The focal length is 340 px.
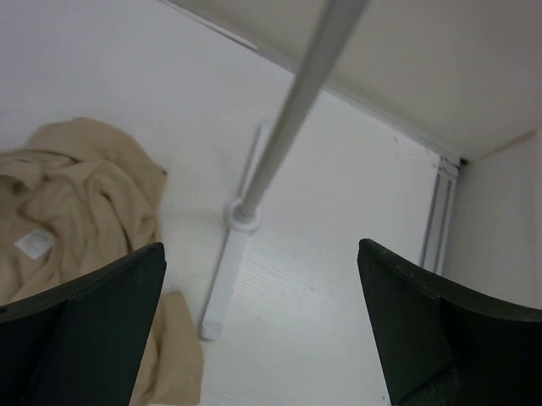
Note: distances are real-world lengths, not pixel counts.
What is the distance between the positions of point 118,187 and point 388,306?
429 mm

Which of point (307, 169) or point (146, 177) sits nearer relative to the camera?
point (146, 177)

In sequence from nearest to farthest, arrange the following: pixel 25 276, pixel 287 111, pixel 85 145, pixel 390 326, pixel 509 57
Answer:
pixel 390 326, pixel 287 111, pixel 25 276, pixel 85 145, pixel 509 57

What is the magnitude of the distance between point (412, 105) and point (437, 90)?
0.059 m

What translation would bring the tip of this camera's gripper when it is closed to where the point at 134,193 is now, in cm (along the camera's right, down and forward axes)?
(-18.2, -3.6, 30.3)

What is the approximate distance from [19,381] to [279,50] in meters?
0.720

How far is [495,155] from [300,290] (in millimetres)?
506

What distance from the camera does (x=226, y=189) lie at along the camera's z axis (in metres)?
0.557

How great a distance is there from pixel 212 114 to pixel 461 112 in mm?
482

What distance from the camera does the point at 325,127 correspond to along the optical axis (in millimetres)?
662

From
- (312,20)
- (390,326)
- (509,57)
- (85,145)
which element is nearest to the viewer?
(390,326)

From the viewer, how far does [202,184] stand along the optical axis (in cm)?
54.9

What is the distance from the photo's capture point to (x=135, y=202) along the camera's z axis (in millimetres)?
448

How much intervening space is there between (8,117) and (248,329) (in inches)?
18.89

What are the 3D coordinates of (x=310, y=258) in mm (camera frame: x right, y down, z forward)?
(63, 88, 559)

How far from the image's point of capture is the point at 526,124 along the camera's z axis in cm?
61.8

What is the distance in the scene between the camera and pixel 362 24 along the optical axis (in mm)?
577

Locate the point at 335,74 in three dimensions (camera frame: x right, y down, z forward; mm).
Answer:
(131, -270, 690)

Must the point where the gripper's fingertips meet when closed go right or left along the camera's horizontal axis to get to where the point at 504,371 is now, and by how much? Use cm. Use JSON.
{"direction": "right", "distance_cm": 4.5}

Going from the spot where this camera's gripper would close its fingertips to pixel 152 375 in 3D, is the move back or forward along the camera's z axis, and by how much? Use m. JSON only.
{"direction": "forward", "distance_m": 0.271}

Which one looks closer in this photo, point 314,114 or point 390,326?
point 390,326

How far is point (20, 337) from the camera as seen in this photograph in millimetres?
64

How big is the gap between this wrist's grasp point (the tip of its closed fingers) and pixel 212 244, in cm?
38.3

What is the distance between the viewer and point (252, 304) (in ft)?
1.661

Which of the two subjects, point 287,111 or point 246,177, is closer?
point 287,111

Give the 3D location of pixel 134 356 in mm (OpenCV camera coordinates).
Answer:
(-48, 53, 116)

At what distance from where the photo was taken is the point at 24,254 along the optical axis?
0.421 m
